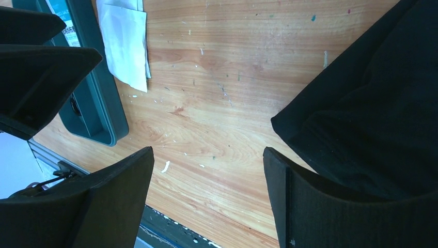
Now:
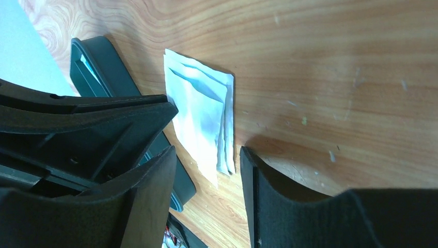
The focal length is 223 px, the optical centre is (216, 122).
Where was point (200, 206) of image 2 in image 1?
[125, 143]
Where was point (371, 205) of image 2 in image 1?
on the gripper
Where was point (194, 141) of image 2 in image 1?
[127, 66]
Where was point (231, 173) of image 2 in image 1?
[151, 90]
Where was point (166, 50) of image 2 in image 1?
out of view
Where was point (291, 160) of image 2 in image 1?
[185, 62]
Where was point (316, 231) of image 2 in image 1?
on the gripper
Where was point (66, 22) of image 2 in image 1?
out of view
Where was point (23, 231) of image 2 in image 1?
on the gripper
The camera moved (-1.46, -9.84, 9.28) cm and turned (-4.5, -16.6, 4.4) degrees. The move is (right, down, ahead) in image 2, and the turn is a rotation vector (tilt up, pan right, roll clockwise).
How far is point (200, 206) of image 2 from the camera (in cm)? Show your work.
Same point in image 1: (125, 143)
Lens distortion: small
Without the rotation = (125, 143) rotated by (4.5, 16.6, -4.4) degrees = (195, 129)
Shift in y = 129 − 206 = -77 px
Pixels from centre = 129 − 122 = 7 px
Depth = (focal length × move down − pixels from centre × move ahead) ÷ shift = (223 × (-9.84) − 7 × 9.28) ÷ (-77) = (-2194.32 − 64.96) ÷ (-77) = -2259.28 ÷ (-77) = 29.3 cm
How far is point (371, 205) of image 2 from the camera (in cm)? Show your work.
Same point in image 1: it moves with the camera, so can't triangulate
Estimated depth ≈ 3.2 cm
